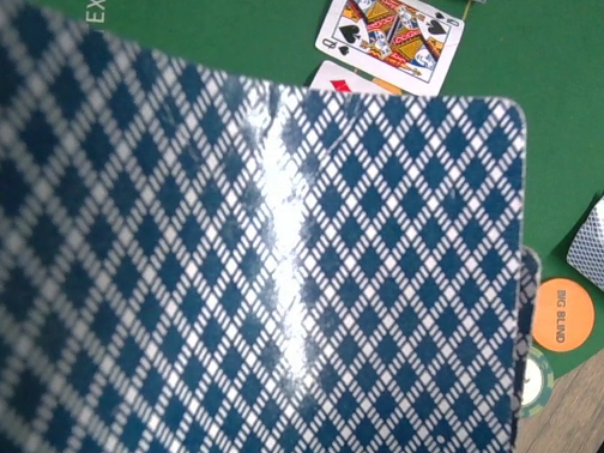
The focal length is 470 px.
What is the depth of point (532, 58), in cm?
31.5
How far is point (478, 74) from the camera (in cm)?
31.0
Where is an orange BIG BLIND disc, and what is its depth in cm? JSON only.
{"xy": [563, 324], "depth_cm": 30.7}
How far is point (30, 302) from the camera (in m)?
0.05
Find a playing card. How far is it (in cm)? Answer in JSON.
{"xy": [380, 30], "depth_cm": 29.7}
